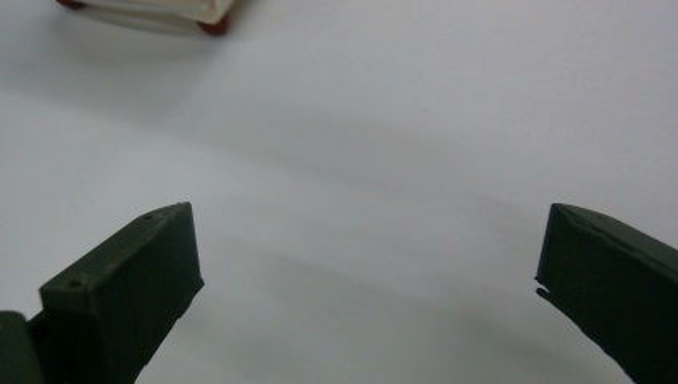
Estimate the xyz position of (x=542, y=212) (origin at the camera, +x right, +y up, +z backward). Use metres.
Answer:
(0.080, -0.007, -0.135)

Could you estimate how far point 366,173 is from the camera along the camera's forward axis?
14.6 centimetres

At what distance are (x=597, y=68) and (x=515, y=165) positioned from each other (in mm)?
80

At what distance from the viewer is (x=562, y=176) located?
14.3 centimetres

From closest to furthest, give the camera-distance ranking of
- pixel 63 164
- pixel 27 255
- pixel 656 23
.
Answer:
pixel 27 255 < pixel 63 164 < pixel 656 23

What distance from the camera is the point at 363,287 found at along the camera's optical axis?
123 mm

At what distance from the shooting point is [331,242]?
131 mm

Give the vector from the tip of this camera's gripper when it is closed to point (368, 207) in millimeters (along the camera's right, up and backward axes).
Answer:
(3, 3, -26)

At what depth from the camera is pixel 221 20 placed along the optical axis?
0.187 meters

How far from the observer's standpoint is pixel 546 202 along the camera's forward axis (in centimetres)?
13.7

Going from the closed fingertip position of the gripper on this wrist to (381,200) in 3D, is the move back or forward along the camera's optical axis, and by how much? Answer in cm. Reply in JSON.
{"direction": "forward", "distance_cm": 2.7}

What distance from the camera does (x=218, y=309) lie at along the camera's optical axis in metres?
0.120

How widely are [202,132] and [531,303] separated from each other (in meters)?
0.150

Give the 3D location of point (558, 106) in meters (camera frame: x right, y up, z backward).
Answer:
(0.103, 0.040, -0.161)

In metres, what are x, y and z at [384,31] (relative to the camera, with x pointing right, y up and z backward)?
(0.026, 0.089, -0.191)

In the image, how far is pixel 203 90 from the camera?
0.563ft

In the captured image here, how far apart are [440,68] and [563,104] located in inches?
2.35

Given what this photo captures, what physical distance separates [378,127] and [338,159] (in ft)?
0.082

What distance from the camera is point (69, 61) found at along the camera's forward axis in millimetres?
185

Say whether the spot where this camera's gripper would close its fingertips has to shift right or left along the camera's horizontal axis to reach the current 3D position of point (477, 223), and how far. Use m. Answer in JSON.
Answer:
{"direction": "right", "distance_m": 0.045}

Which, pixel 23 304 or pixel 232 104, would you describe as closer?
pixel 23 304

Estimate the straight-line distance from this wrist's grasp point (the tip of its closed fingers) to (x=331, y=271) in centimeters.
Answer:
2.6

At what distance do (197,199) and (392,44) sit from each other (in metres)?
0.127

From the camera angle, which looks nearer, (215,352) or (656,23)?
(215,352)

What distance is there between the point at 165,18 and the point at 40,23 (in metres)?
0.073

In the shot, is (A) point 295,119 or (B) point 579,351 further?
(A) point 295,119

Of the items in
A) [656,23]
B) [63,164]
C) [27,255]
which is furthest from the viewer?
[656,23]
